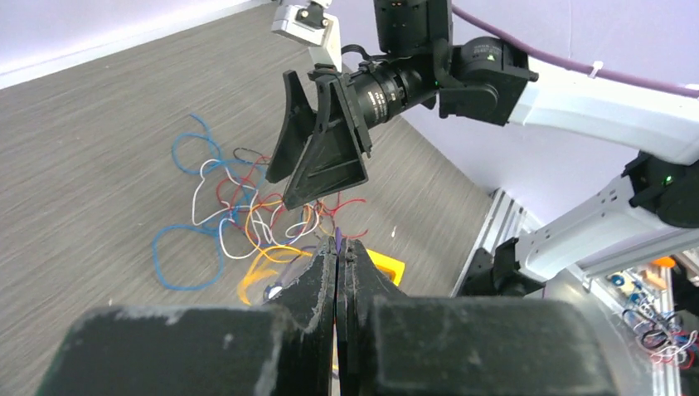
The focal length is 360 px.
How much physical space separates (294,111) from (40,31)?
0.43m

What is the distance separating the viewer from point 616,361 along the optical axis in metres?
0.74

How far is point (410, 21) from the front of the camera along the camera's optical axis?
0.32 m

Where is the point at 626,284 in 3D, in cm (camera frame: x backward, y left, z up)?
(-87.4, -68.2, -21.2)

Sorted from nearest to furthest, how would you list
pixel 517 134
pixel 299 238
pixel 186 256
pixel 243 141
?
1. pixel 186 256
2. pixel 299 238
3. pixel 243 141
4. pixel 517 134

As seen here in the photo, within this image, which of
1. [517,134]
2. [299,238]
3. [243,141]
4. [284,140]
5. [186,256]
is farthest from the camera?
[517,134]

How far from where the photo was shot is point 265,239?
548 mm

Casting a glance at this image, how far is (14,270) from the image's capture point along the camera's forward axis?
0.40m

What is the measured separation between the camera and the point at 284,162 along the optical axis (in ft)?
1.31

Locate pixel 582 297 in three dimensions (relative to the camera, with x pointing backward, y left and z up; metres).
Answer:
(-0.787, -0.516, -0.220)

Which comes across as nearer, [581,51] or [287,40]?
[581,51]

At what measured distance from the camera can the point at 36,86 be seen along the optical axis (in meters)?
0.51

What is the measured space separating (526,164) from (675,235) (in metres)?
0.29

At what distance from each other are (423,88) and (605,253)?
667mm

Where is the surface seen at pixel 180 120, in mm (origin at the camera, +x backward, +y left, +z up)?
(-582, 276, 126)

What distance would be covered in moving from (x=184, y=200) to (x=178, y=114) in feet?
0.53

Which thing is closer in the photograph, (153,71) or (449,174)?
(153,71)

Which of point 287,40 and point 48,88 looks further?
point 287,40

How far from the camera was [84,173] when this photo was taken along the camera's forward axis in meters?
0.48

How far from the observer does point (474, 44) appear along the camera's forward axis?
1.151 feet

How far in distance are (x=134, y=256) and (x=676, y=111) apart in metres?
0.60

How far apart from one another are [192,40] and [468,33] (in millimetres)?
540

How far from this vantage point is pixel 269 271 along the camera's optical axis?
52.5 cm
